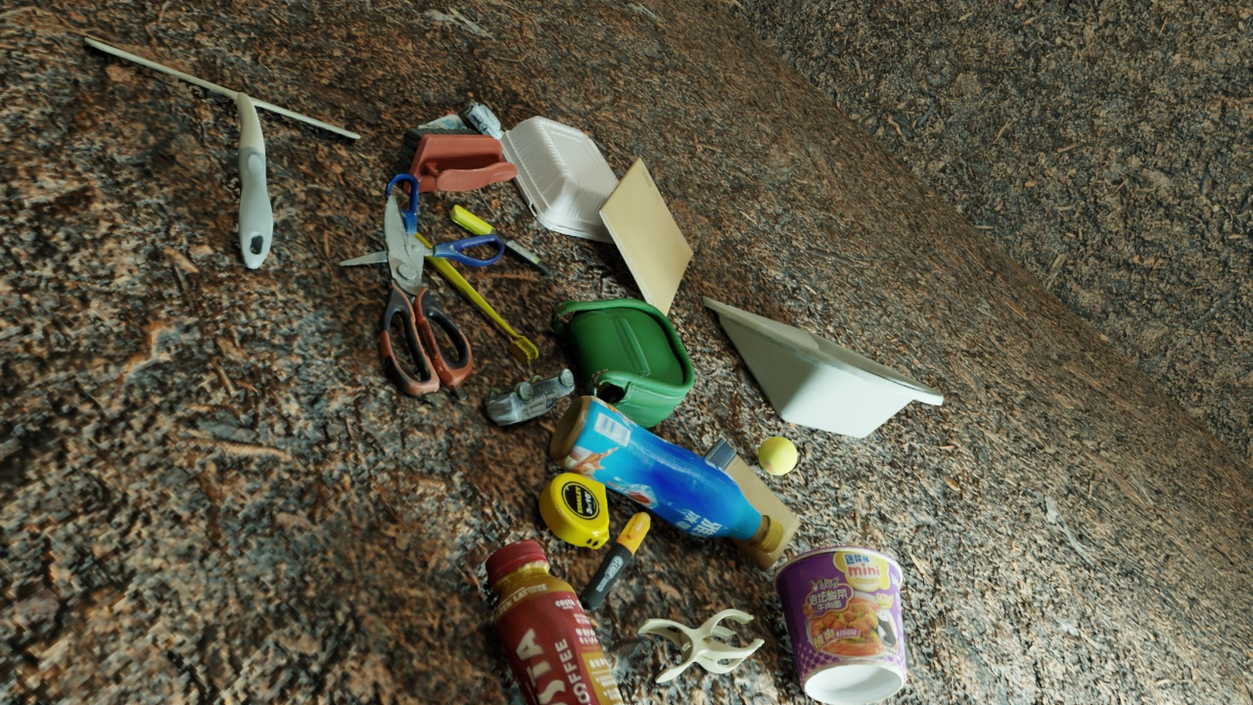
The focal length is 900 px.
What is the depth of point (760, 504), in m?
0.835
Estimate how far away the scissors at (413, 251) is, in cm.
82.1
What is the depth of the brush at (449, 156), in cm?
94.5
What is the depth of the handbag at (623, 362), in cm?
86.3
